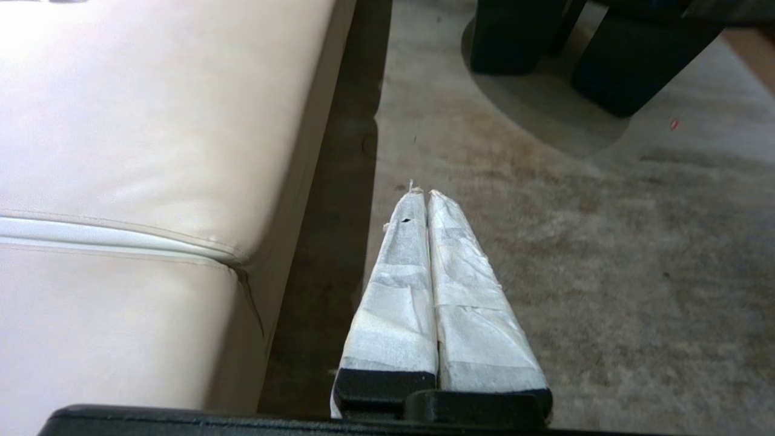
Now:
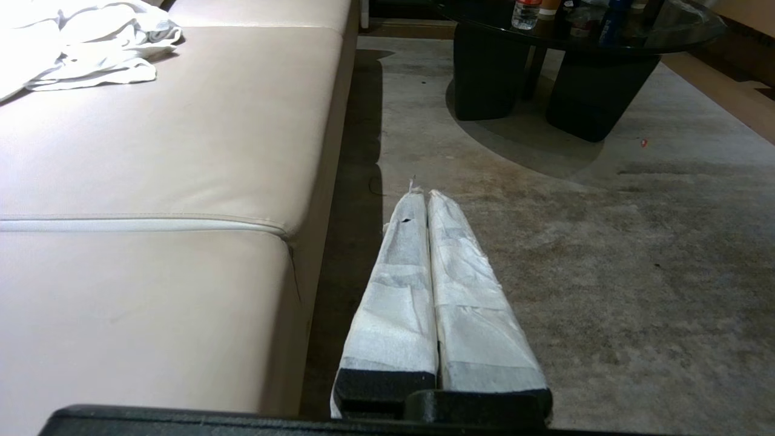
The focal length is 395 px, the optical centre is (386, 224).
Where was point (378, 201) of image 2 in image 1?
[370, 166]
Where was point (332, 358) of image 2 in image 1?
[302, 352]
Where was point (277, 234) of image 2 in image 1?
[224, 260]
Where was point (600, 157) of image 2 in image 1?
[624, 136]
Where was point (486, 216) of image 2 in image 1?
[489, 196]
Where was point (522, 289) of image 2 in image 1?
[518, 288]
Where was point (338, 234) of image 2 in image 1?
[321, 202]
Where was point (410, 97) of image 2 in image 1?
[421, 36]
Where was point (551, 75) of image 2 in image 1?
[588, 30]
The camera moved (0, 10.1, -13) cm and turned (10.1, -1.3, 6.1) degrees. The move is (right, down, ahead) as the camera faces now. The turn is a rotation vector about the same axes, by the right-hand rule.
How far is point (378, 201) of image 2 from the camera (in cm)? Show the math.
In image 1: (370, 166)
Lens distortion: small
With the camera's turn undone = (370, 166) rotated by (-10.1, 1.3, -6.1) degrees = (377, 237)
Shift in y = 237 - 201 = 36 px
Pixels from centre = 237 - 224 = 13 px
Depth = (focal length * move down - pixels from centre * move ahead) / shift = (395 * 10.1 - 13 * (-13)) / 36 = (3989.5 - (-169)) / 36 = 4158.5 / 36 = 115.5 cm
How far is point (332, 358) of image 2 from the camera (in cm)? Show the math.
In image 1: (302, 352)
Lens distortion: small
With the camera's turn undone = (302, 352) rotated by (-10.1, 1.3, -6.1) degrees = (324, 442)
Shift in y = 442 - 358 = 84 px
Pixels from centre = 442 - 224 = 218 px
Depth = (focal length * move down - pixels from centre * move ahead) / shift = (395 * 10.1 - 218 * (-13)) / 84 = (3989.5 - (-2834)) / 84 = 6823.5 / 84 = 81.2 cm
